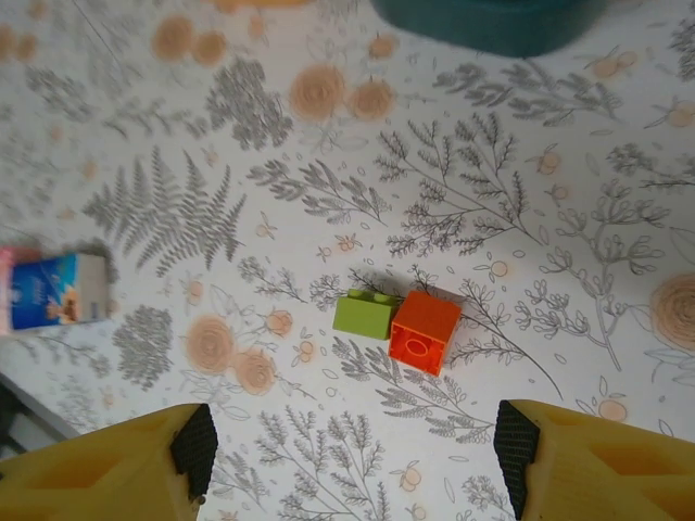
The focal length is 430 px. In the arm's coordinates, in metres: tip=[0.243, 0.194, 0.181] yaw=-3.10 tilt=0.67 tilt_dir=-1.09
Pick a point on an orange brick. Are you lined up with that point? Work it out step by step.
Orange brick: at (426, 331)
Spot straight below the gripper: (440, 364)
Gap right in the picture ~ -0.004 m
Gap up in the picture ~ 0.018 m
Picture right, in the arm's axes = (cos(yaw), sin(yaw)) = (cos(-3.10), sin(-3.10)) = (-0.999, -0.042)
Picture up, in the arm's axes = (-sin(yaw), cos(yaw)) = (0.042, -0.999)
Move = gap right * picture right + gap up * picture up = -0.004 * (-0.999, -0.042) + 0.018 * (0.042, -0.999) = (0.005, -0.018) m
Goal = tip + move = (0.243, 0.194) + (0.005, -0.018) = (0.248, 0.176) m
Length of the move = sqrt(0.005**2 + (-0.018)**2) = 0.019 m
Lined up (within 0.02 m)? 0.019 < 0.02, so yes
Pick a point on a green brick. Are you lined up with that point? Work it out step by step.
Green brick: at (364, 313)
Spot straight below the gripper: (440, 364)
Gap right in the picture ~ -0.038 m
Gap up in the picture ~ 0.029 m
Picture right, in the arm's axes = (cos(yaw), sin(yaw)) = (cos(-3.10), sin(-3.10)) = (-0.999, -0.042)
Picture up, in the arm's axes = (-sin(yaw), cos(yaw)) = (0.042, -0.999)
Move = gap right * picture right + gap up * picture up = -0.038 * (-0.999, -0.042) + 0.029 * (0.042, -0.999) = (0.039, -0.027) m
Goal = tip + move = (0.243, 0.194) + (0.039, -0.027) = (0.282, 0.167) m
Length of the move = sqrt(0.039**2 + (-0.027)**2) = 0.047 m
Lined up (within 0.02 m)? 0.047 >= 0.02, so no
